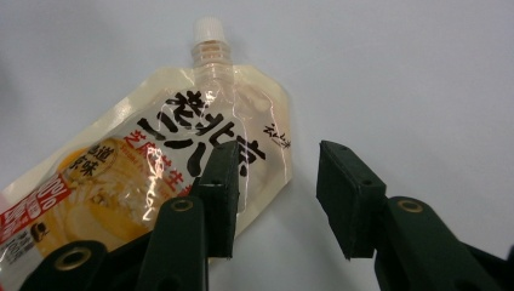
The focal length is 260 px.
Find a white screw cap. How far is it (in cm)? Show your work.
Location: (207, 26)
Opposite edges: (194, 31), (222, 30)
Apparent size = √((222 − 194)² + (31 − 30)²) = 28 px
Real size ≈ 1.6 cm
Depth = focal length × real size ÷ apparent size = 260 × 1.6 ÷ 28 = 14.9 cm
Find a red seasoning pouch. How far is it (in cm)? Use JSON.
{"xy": [90, 197], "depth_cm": 10.7}
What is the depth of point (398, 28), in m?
0.17
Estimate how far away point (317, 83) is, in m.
0.15
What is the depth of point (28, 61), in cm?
16.1
